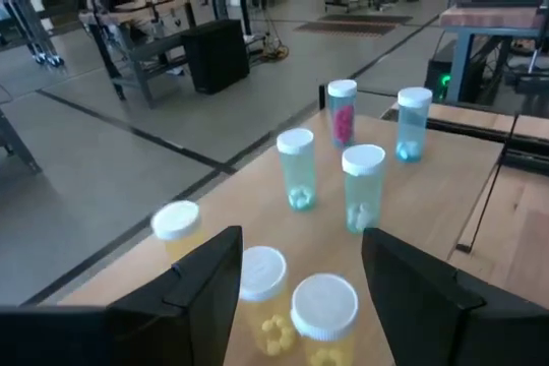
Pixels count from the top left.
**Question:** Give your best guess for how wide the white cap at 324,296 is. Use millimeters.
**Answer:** About 25 mm

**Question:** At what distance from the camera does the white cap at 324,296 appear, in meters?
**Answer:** About 0.132 m

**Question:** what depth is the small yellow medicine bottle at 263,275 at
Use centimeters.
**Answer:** About 14.5 cm

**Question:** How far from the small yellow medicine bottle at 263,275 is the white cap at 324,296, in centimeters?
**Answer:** About 2.9 cm

